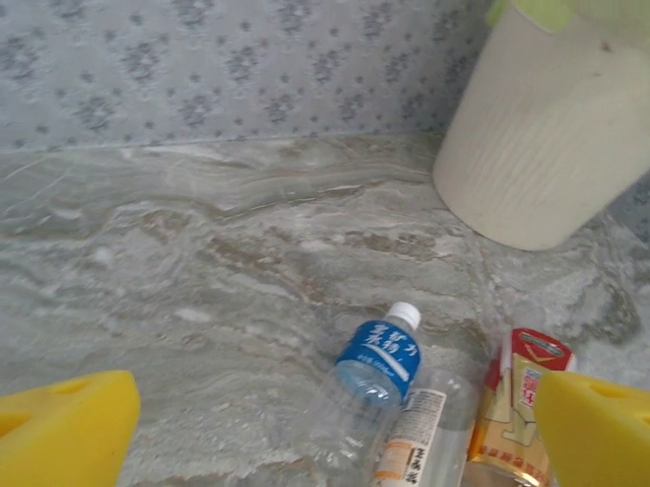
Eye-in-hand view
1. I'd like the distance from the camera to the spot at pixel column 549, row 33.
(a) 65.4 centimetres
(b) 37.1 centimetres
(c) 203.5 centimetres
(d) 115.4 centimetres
(b)
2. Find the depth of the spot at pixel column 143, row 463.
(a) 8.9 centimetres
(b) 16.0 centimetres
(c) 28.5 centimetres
(c)
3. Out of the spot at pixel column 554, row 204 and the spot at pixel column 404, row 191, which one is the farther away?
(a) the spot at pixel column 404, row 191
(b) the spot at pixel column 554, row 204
(a)
